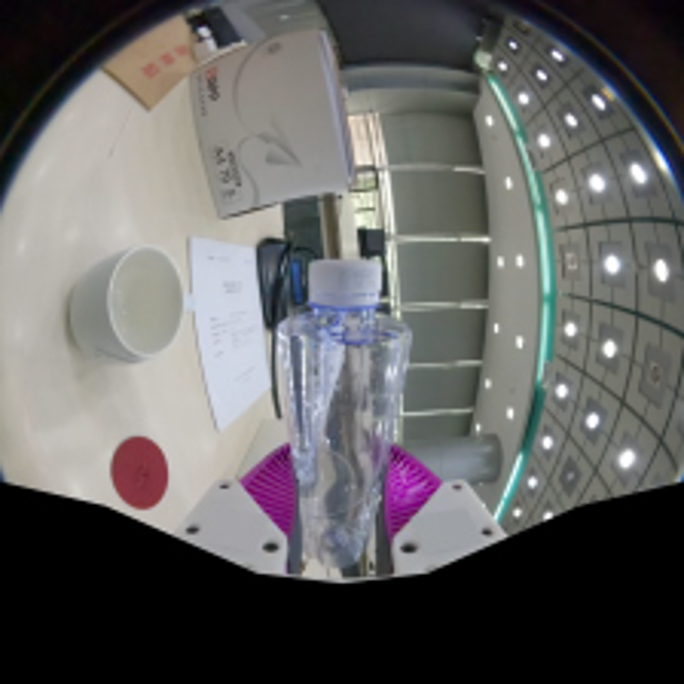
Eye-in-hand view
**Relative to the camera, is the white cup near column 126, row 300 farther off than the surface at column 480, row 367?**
no

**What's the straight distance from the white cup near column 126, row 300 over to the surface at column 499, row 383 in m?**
5.31 meters

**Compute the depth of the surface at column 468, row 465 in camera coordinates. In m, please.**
4.01 meters

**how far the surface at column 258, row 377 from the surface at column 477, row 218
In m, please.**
5.24 meters

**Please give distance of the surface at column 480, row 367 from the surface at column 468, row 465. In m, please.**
2.40 meters

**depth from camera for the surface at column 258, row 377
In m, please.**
0.51 meters

